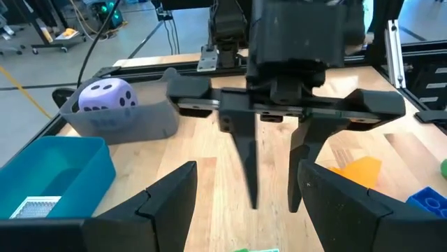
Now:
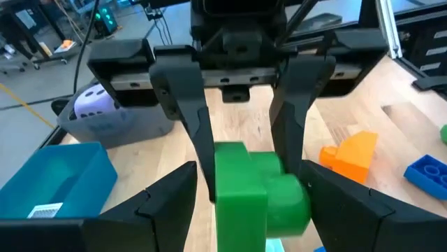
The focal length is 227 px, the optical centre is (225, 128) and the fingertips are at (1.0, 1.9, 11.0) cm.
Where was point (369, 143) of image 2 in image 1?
[373, 170]
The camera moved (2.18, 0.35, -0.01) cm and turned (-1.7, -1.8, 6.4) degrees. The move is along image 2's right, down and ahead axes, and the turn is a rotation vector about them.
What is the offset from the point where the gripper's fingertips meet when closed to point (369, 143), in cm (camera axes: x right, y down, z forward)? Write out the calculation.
Match in image 1: (373, 170)
Lens distortion: small
With the camera's turn undone = (373, 170) rotated by (1.7, 1.8, -6.4) degrees = (386, 146)
Parallax in x = 386 - 369 = 17 px
Pixels from centre = 386 - 225 = 161 px
Depth = (focal length * move right - pixels from centre * move ahead) / parallax = (227 * 2.18 - 161 * (-0.01)) / 17 = (494.86 - (-1.61)) / 17 = 496.47 / 17 = 29.2 cm
Right of the camera: about 18.7 cm
Down from the camera: about 1.9 cm
Offset = (right, down, depth) - fingertips = (18.7, 1.9, 29.2) - (1.0, 1.9, 11.0) = (17.7, 0.0, 18.2) cm
Would the fingertips close on that exact spot? no
